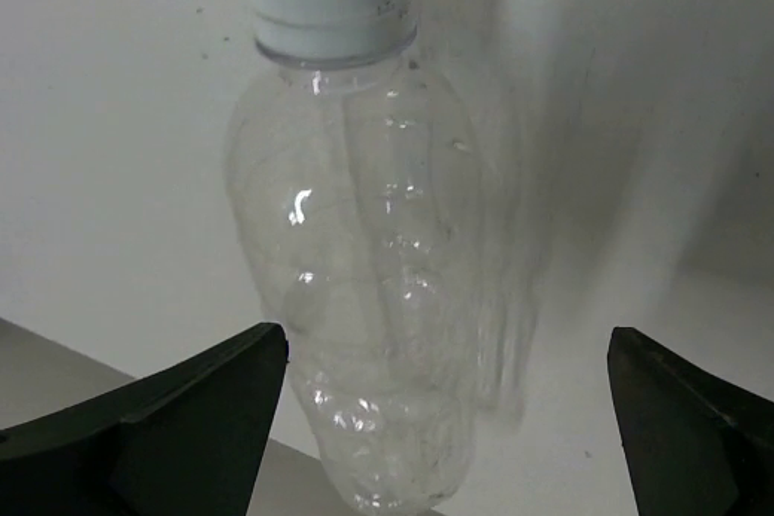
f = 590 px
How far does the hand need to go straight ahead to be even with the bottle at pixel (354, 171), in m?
Roughly 0.053 m
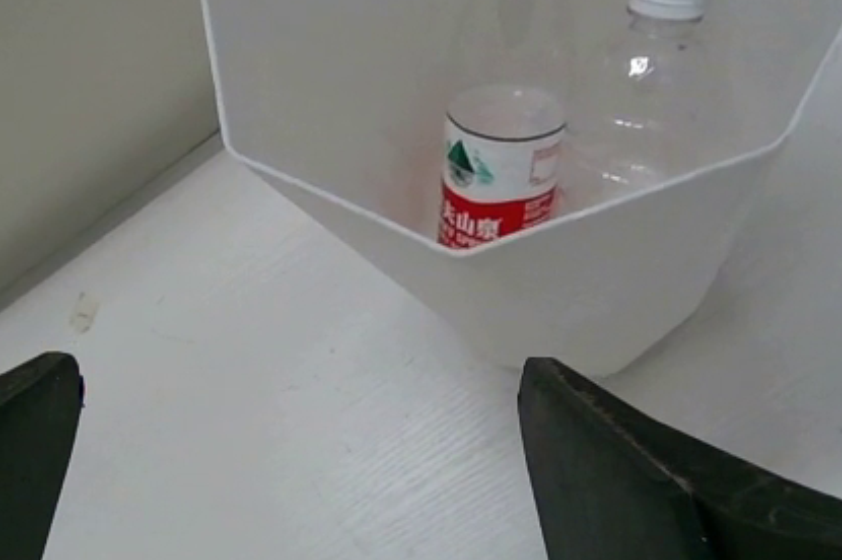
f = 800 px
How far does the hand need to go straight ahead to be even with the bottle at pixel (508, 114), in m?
Roughly 0.235 m
